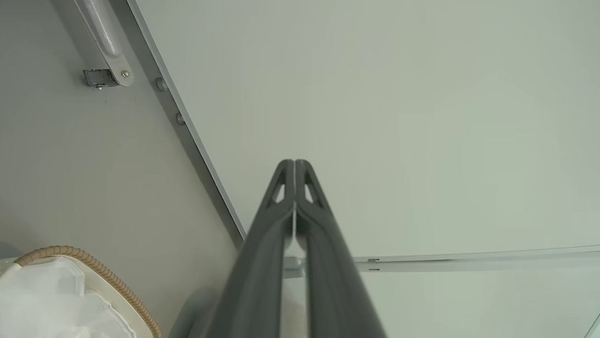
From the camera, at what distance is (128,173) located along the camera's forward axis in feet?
1.837

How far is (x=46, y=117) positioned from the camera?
0.410 m

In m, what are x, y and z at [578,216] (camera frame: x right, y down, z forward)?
(0.672, 0.115, 0.658)

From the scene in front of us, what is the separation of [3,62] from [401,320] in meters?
1.274

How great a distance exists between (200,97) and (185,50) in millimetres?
109

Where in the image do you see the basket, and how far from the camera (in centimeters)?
(93, 264), 33.2 centimeters

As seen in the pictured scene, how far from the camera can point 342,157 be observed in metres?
0.668

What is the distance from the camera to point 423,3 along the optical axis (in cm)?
45.5

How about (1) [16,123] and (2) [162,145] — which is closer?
(1) [16,123]

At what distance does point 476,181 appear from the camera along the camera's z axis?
64.8cm

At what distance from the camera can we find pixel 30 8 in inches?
15.36

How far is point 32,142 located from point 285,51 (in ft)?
1.534

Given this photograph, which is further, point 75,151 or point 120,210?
point 120,210

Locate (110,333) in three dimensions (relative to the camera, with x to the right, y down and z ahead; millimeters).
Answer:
(-295, 258, 407)

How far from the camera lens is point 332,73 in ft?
1.810

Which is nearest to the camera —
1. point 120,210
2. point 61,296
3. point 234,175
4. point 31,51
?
point 61,296

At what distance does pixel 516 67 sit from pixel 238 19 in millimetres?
530

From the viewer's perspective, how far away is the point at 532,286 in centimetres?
82.4
